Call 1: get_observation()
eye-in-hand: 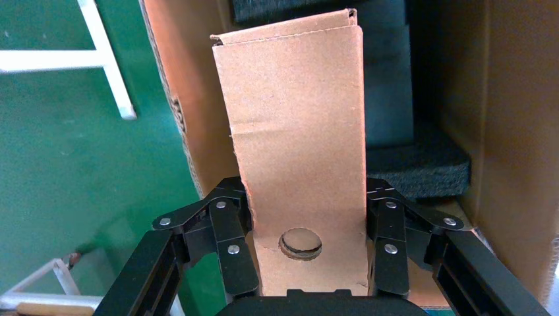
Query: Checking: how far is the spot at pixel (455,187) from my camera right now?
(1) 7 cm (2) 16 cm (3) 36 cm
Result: 3
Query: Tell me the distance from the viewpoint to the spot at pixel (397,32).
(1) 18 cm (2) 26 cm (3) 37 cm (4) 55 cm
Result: 3
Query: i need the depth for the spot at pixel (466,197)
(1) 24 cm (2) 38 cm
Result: 2
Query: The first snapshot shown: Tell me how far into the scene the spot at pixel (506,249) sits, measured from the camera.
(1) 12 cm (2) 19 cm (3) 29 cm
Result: 3
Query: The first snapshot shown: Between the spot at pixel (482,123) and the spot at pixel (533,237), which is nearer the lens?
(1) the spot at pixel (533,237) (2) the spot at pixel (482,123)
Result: 1
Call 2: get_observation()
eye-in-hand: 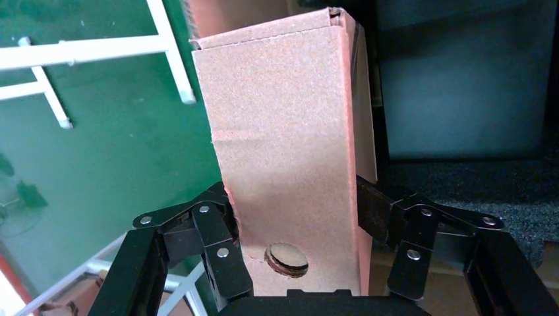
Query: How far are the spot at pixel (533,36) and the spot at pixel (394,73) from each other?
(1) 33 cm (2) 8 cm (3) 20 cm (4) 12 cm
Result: 4
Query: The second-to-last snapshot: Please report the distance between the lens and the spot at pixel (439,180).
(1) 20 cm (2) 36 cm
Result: 2
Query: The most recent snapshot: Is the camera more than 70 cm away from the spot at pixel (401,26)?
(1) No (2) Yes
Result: 1
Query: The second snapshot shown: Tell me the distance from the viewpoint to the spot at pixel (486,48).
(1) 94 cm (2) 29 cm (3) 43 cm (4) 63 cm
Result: 2
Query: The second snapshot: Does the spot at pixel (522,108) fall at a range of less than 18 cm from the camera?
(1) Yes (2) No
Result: 2
